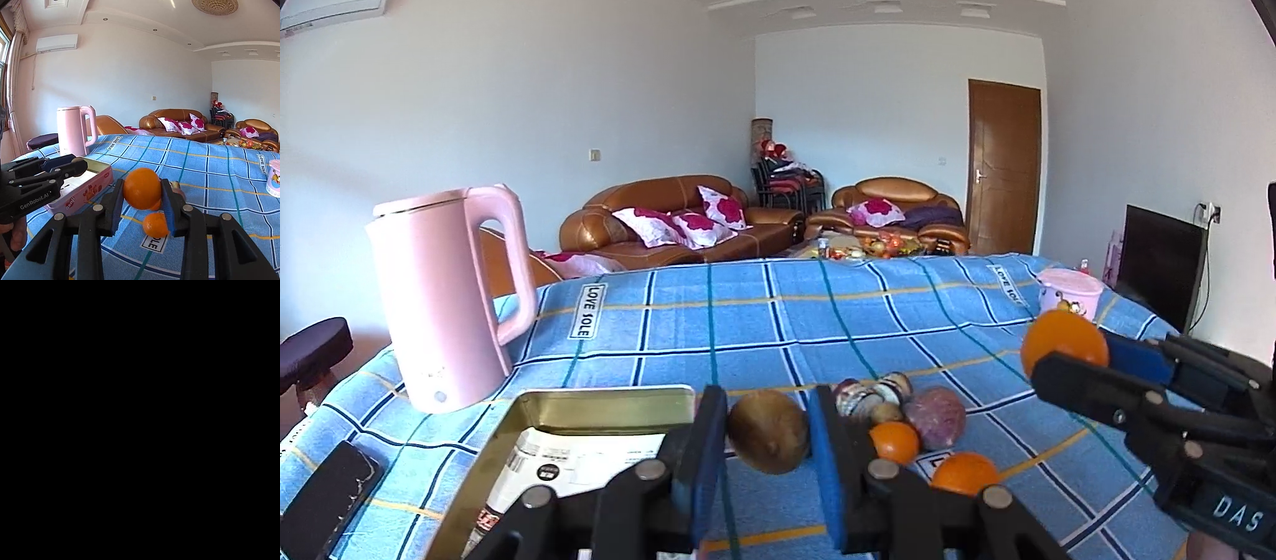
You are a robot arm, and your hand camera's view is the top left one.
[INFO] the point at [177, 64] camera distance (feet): 10.0
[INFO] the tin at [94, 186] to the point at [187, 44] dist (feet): 13.6
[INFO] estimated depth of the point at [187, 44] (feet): 9.5
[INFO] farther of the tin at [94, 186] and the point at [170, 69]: point at [170, 69]
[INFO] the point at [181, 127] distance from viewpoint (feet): 8.4
